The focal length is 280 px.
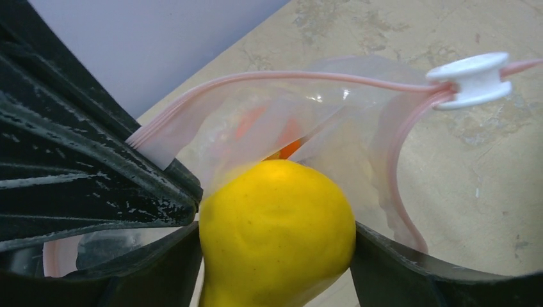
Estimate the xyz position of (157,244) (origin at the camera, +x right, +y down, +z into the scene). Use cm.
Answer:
(-4.3, 3.2, 10.1)

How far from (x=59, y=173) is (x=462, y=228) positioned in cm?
30.4

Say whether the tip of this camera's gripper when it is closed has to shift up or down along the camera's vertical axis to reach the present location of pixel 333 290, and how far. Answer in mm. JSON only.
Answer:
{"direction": "down", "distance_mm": 100}

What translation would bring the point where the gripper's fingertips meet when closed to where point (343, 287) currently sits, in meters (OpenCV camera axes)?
(0.070, 0.095, 0.131)

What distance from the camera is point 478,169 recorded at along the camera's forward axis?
0.898 ft

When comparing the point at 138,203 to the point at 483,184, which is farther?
the point at 483,184

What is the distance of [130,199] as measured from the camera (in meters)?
0.087

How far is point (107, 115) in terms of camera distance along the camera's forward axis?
78 millimetres

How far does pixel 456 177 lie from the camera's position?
278mm

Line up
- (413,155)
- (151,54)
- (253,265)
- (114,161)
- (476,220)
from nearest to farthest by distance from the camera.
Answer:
1. (114,161)
2. (253,265)
3. (476,220)
4. (413,155)
5. (151,54)

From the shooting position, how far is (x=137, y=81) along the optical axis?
49.5cm

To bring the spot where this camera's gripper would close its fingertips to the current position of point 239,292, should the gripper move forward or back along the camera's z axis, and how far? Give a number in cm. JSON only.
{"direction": "back", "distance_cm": 4.5}

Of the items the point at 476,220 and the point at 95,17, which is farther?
the point at 95,17

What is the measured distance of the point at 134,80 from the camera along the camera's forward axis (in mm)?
491

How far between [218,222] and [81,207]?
0.143 ft

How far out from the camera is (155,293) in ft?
0.294

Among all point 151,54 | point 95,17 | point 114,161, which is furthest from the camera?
point 151,54

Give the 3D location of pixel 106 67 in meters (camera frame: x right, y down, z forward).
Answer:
(-0.281, -0.148, 0.456)

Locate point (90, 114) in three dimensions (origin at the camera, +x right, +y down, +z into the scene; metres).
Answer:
(-0.050, -0.011, 0.074)

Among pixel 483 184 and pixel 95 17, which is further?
pixel 95 17

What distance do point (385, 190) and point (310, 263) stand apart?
0.224m

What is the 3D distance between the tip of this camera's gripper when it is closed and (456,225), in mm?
211

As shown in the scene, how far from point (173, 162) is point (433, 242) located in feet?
0.862

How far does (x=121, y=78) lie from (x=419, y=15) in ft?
1.570

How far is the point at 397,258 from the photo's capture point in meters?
0.086

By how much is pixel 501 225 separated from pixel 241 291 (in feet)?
0.859

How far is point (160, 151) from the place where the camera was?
8.8 cm
